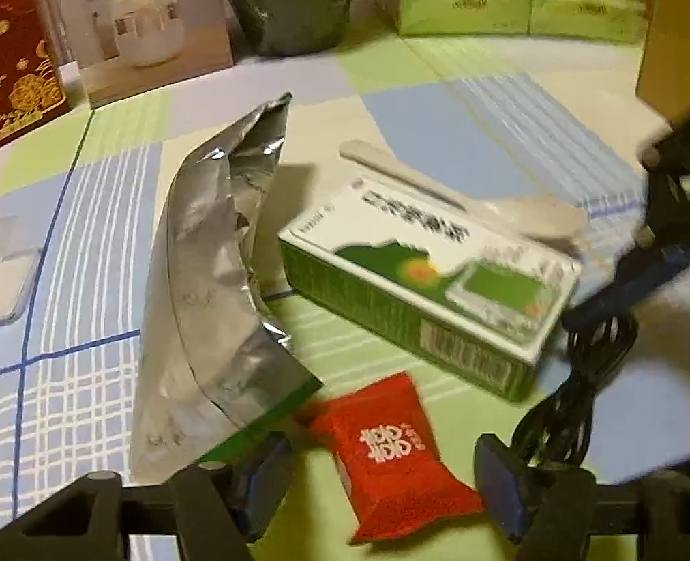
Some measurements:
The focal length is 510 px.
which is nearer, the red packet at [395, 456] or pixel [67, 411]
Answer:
The red packet at [395, 456].
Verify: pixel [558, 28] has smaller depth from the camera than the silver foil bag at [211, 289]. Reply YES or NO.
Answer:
NO.
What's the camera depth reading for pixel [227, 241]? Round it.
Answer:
6 inches.
